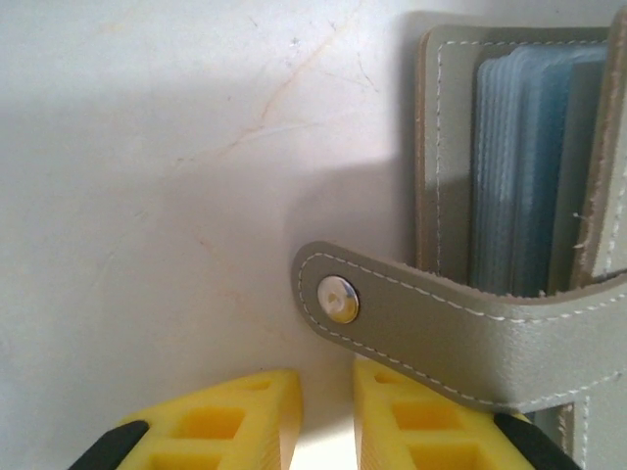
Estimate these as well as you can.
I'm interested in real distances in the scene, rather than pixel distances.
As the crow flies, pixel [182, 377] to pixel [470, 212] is 6.6 centimeters.
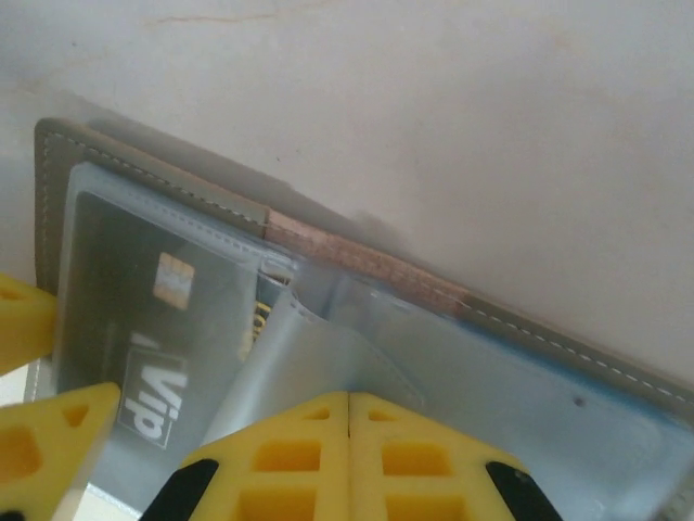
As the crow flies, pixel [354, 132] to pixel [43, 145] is 7.6 centimeters.
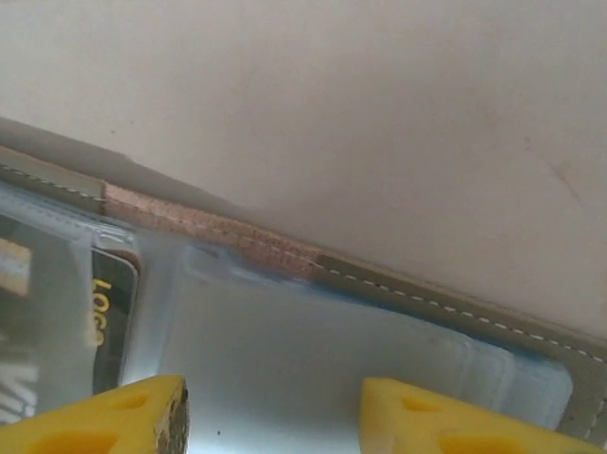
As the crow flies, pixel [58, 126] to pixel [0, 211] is 2.2 centimeters.
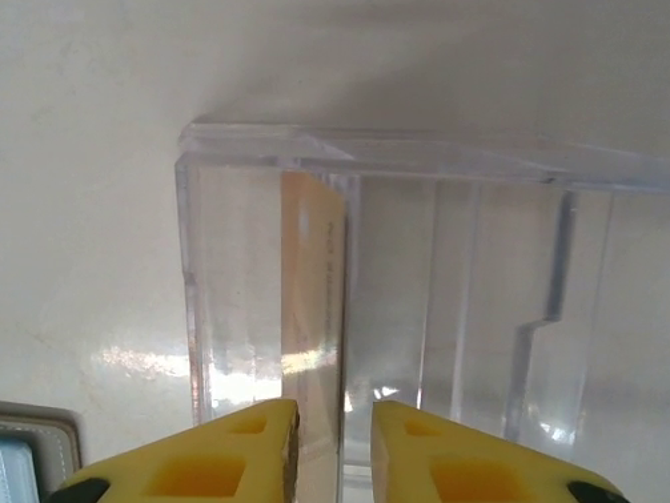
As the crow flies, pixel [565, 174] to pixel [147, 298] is 12.2 centimeters.
